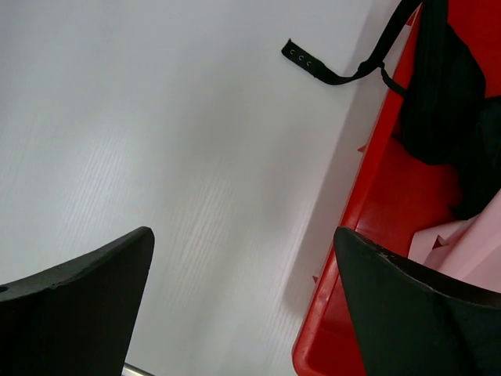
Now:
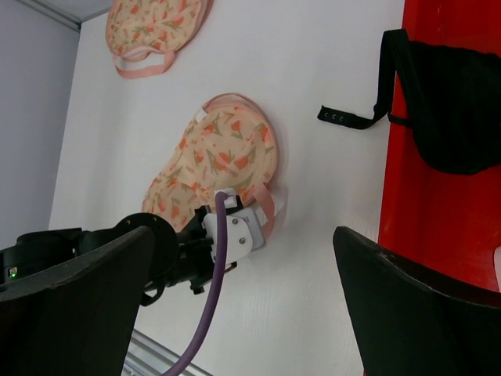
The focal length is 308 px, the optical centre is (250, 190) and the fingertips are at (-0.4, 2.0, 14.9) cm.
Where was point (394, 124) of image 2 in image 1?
[392, 92]
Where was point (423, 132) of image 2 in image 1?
[418, 110]
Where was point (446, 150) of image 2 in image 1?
[427, 135]
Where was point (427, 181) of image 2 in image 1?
[390, 159]
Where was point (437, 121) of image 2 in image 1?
[435, 103]
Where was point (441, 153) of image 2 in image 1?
[421, 137]
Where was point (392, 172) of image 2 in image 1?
[377, 144]
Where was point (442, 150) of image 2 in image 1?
[424, 134]
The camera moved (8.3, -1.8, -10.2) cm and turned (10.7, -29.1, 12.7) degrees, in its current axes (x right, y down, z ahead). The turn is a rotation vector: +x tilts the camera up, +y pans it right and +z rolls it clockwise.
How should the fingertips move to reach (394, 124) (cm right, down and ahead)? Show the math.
In image 1: (392, 92)
Lens distortion: small
Corrected for the turn = (392, 92) rotated by (-10.7, 29.1, -12.7) degrees = (610, 61)
Parallax in x = 610 - 394 = 216 px
Pixels from centre = 610 - 250 = 360 px
Depth = (focal length * move right - pixels from centre * move ahead) / parallax = (308 * 8.3 - 360 * (-10.2)) / 216 = (2556.4 - (-3672)) / 216 = 6228.4 / 216 = 28.8 cm
Right of the camera = (x - centre x) * depth / focal length = (394 - 250) * 28.8 / 308 = 13.5 cm
Down from the camera = (y - centre y) * depth / focal length = (124 - 190) * 28.8 / 308 = -6.2 cm
Offset = (right, down, depth) - fingertips = (13.5, -6.2, 28.8) - (-0.4, 2.0, 14.9) = (13.9, -8.2, 13.9) cm
If I closed now, would that point be between the fingertips? no
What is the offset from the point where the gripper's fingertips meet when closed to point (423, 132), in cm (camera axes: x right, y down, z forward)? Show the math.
In image 1: (418, 110)
Lens distortion: small
Corrected for the turn = (418, 110) rotated by (-10.7, 29.1, -12.7) degrees = (675, 67)
Parallax in x = 675 - 423 = 252 px
Pixels from centre = 675 - 250 = 425 px
Depth = (focal length * move right - pixels from centre * move ahead) / parallax = (308 * 8.3 - 425 * (-10.2)) / 252 = (2556.4 - (-4335)) / 252 = 6891.4 / 252 = 27.3 cm
Right of the camera ~ 15.5 cm
Down from the camera ~ -5.2 cm
Offset = (right, down, depth) - fingertips = (15.5, -5.2, 27.3) - (-0.4, 2.0, 14.9) = (15.9, -7.2, 12.4) cm
If I closed now, would that point be between the fingertips? no
